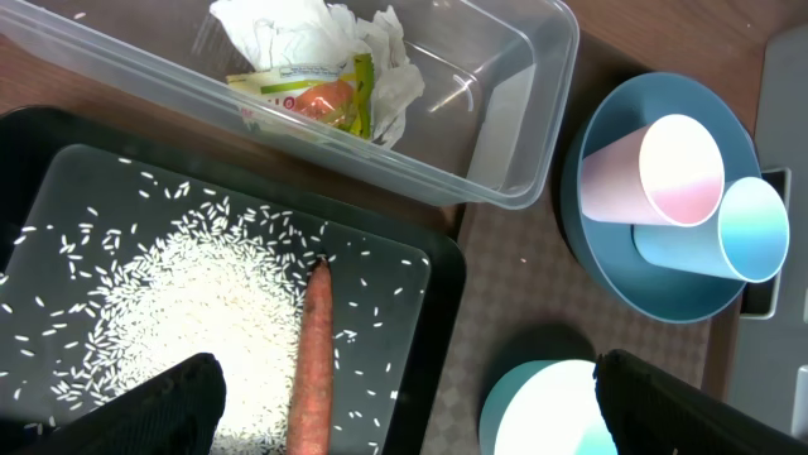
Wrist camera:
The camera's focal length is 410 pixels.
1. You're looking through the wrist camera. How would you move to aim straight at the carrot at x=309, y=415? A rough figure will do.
6 centimetres left / 14 centimetres down.
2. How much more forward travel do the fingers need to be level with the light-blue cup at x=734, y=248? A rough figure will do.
21 centimetres.
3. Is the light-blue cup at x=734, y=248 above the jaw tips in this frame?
Yes.
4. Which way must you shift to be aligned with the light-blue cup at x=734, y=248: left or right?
Right.
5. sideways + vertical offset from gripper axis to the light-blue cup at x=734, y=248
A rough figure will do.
25 centimetres right / 8 centimetres down.
